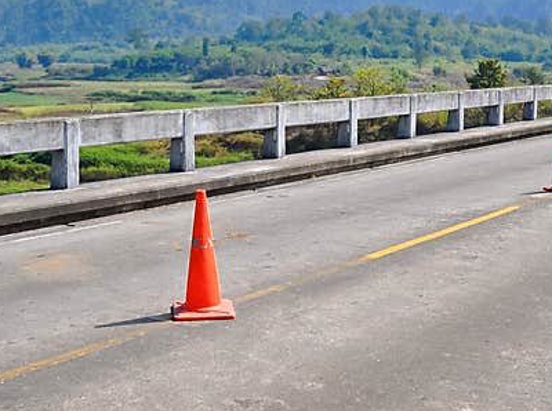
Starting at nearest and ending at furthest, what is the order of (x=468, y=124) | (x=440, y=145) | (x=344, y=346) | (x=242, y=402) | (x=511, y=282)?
(x=242, y=402), (x=344, y=346), (x=511, y=282), (x=440, y=145), (x=468, y=124)

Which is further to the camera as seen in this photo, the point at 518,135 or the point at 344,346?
the point at 518,135

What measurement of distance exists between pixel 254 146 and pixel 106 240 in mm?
41841

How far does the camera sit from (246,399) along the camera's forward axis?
18.4 ft

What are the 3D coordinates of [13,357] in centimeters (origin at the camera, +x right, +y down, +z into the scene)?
(-170, 98, 646)

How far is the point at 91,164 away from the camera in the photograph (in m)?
72.2

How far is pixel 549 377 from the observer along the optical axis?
19.5ft

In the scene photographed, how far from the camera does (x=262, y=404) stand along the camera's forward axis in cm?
552

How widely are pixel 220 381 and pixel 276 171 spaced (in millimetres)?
9260

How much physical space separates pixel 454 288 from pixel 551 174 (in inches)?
326

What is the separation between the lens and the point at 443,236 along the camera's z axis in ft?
34.2

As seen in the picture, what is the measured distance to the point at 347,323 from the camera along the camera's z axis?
7163mm

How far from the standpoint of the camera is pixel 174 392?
18.9 ft

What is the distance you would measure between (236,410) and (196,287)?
212cm

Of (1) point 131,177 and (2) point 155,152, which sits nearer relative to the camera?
(1) point 131,177

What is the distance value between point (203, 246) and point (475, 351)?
7.31ft

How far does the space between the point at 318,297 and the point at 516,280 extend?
1.84 m

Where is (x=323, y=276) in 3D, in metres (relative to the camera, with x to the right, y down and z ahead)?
(0.43, 0.63, 8.64)

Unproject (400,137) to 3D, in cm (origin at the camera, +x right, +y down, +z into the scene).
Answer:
(267, -146, 2053)

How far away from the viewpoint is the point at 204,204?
784 cm

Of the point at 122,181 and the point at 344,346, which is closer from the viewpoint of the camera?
the point at 344,346

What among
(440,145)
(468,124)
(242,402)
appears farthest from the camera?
(468,124)

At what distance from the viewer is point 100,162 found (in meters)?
75.8
